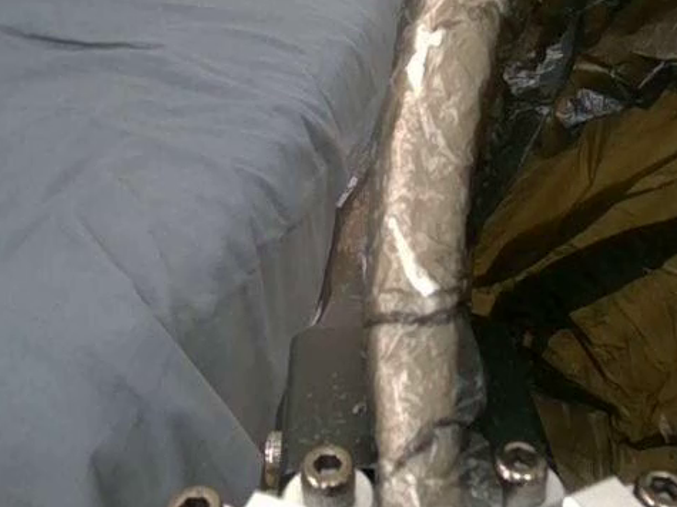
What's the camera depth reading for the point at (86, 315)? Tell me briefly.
38.6 centimeters.

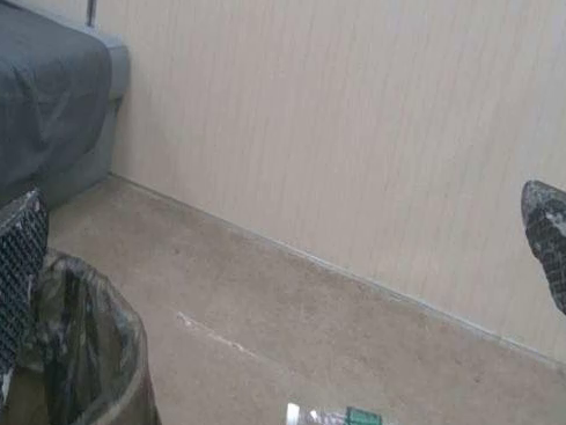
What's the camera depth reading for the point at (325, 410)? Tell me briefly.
99.4 centimeters.

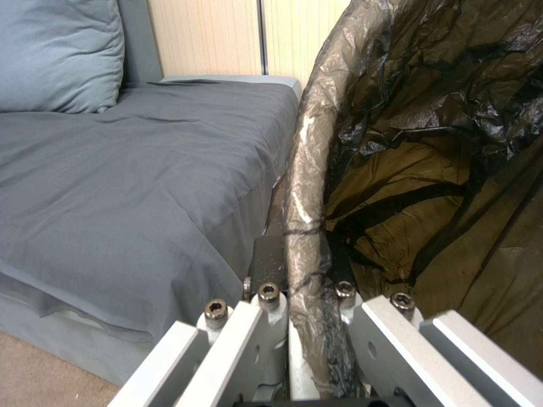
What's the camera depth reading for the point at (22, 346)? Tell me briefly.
65.6 centimeters.

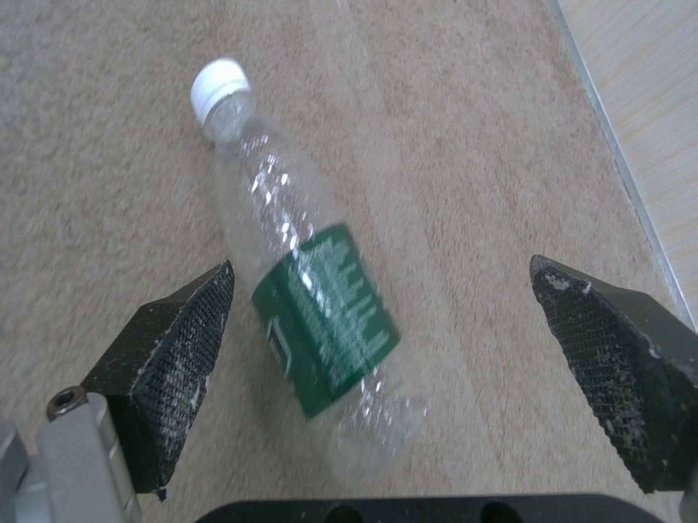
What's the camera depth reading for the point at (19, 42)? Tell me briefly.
16.9 centimeters.

